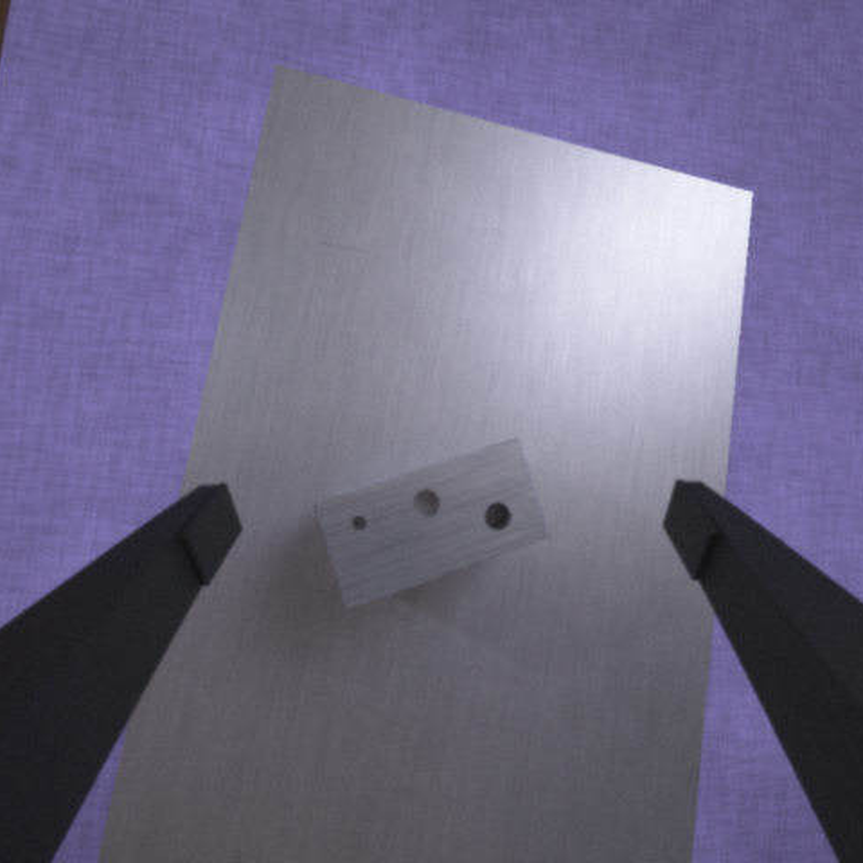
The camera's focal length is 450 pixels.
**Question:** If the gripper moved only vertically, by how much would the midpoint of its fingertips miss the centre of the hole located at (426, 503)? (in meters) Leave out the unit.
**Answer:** 0.005

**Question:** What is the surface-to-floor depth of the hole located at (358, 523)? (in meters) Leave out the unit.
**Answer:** 0.006

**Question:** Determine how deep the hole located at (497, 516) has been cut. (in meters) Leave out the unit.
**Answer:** 0.013

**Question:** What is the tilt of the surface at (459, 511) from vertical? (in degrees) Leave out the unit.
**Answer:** 90

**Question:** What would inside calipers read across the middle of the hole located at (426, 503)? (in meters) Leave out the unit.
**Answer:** 0.008

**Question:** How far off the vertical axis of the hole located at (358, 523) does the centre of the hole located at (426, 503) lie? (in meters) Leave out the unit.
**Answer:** 0.020

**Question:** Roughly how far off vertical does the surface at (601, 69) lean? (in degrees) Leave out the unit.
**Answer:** 90

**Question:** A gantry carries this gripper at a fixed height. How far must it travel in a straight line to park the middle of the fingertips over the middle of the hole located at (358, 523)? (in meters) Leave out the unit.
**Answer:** 0.025

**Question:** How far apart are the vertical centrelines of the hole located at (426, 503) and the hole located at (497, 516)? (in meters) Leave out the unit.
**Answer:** 0.022

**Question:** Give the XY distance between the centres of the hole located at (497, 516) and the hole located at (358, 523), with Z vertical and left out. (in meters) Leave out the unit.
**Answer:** 0.041

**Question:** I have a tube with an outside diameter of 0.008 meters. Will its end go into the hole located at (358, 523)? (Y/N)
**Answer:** N

